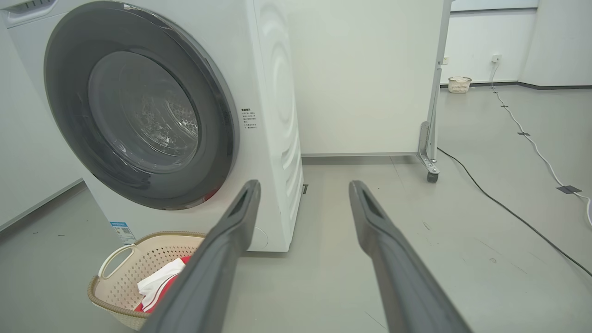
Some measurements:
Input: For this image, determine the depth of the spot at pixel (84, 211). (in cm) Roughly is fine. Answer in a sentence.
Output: The depth at the spot at pixel (84, 211) is 114 cm.
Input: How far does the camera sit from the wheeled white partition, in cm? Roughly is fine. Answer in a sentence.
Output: The depth at the wheeled white partition is 110 cm.
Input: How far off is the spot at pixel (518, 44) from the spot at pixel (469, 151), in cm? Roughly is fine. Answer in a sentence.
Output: The distance from the spot at pixel (469, 151) to the spot at pixel (518, 44) is 242 cm.
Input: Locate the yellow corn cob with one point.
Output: I can't answer that: there isn't a yellow corn cob in the photo.
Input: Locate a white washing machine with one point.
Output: (273, 120)
